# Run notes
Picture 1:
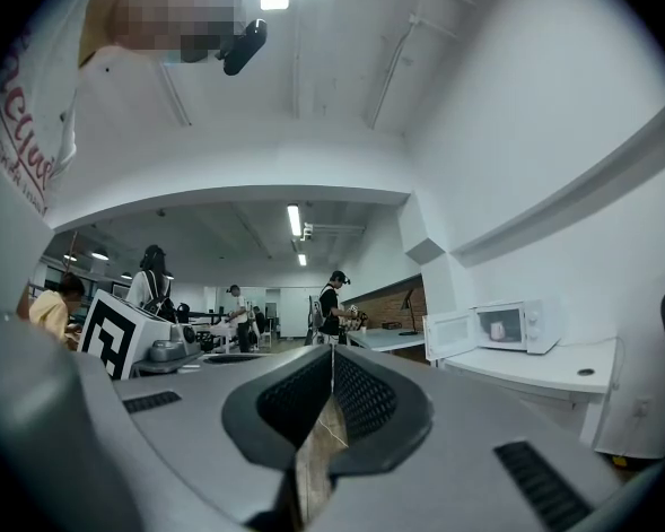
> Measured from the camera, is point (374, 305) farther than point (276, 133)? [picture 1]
Yep
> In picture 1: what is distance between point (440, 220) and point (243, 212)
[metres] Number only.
4.13
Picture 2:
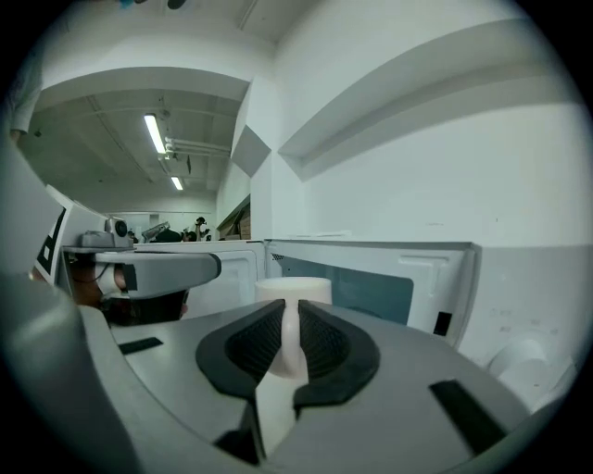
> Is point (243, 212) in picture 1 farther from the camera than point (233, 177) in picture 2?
Yep
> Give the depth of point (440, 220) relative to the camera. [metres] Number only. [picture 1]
1.38
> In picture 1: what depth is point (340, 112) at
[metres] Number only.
1.75
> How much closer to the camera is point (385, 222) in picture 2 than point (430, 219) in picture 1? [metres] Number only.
0.97
